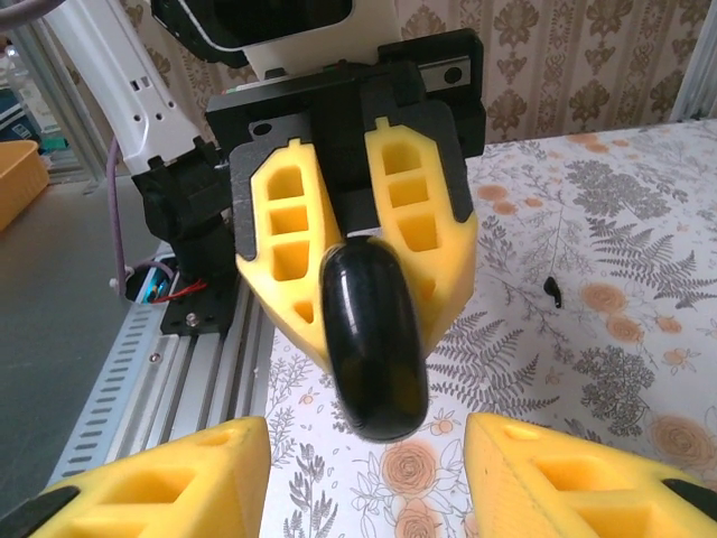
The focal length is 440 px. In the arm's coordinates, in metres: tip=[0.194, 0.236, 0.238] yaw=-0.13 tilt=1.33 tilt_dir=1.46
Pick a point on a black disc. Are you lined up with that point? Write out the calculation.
Black disc: pixel (373, 342)
Going straight down, the gripper lands at: (367, 435)
Gap right in the image ≈ 0.003 m
Gap up in the image ≈ 0.009 m
Image right, in the arm's axes = (cos(yaw), sin(yaw)) = (cos(-0.13), sin(-0.13)) = (0.992, -0.130)
Image up, in the arm's axes = (-sin(yaw), cos(yaw)) = (0.130, 0.992)
Move = gap right × image right + gap up × image up = 0.003 × (0.992, -0.130) + 0.009 × (0.130, 0.992) = (0.004, 0.009) m
Goal = tip + move = (0.194, 0.236) + (0.004, 0.009) = (0.198, 0.245) m
Distance to move = √(0.004² + 0.009²) = 0.010 m
Lined up (within 0.02 m)? 0.010 < 0.02, so yes
